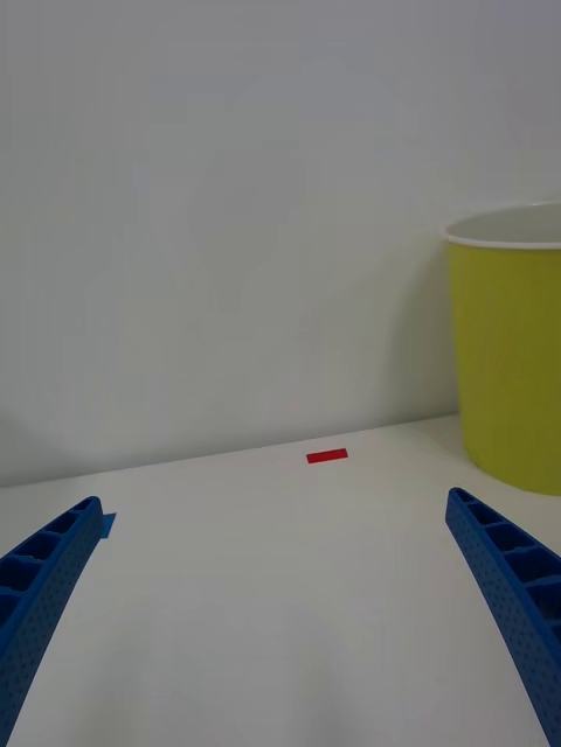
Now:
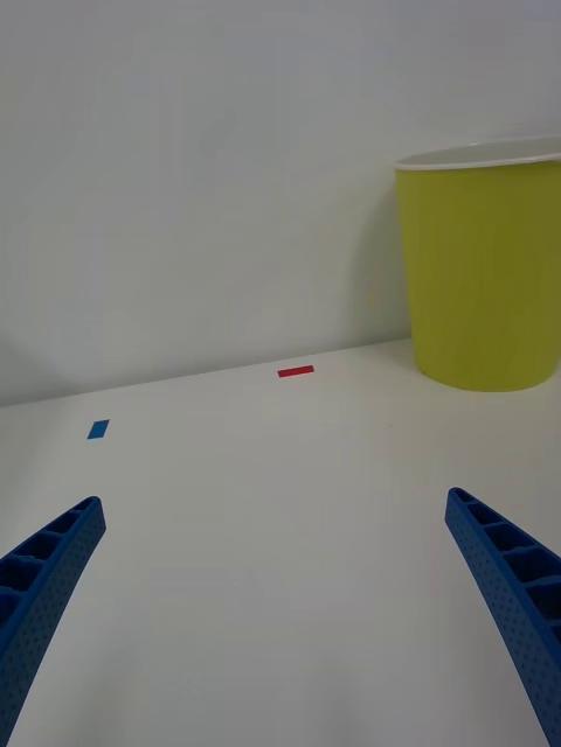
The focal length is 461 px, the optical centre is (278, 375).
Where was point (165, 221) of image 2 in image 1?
[183, 290]
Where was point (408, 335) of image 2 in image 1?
[454, 410]
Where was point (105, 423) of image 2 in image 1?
[113, 515]
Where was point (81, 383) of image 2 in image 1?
[88, 461]
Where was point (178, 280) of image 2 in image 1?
[197, 353]
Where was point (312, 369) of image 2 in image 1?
[345, 454]
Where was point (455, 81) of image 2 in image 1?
[513, 136]
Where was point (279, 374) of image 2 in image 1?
[308, 458]
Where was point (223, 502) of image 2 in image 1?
[246, 649]
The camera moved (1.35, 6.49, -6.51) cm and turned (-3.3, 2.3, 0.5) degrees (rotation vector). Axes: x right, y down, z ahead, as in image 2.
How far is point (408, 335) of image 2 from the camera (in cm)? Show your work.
Same point in image 1: (454, 410)
Lens distortion: small
With the camera's turn undone = (454, 410) rotated by (3.3, -2.3, -0.5) degrees = (433, 382)
Shift in y = 382 − 335 = 47 px
Pixels from centre = 382 − 375 = 7 px
Depth = (focal length × move down − pixels from centre × move ahead) / shift = (461 × 6.49 − 7 × (-6.51)) / 47 = (2991.89 − (-45.57)) / 47 = 3037.46 / 47 = 64.6 cm
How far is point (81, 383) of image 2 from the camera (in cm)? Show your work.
Same point in image 1: (88, 461)
Lens distortion: small
With the camera's turn undone = (88, 461) rotated by (3.3, -2.3, -0.5) degrees = (69, 437)
Shift in y = 437 − 383 = 54 px
Pixels from centre = 437 − 375 = 62 px
Depth = (focal length × move down − pixels from centre × move ahead) / shift = (461 × 6.49 − 62 × (-6.51)) / 54 = (2991.89 − (-403.62)) / 54 = 3395.51 / 54 = 62.9 cm
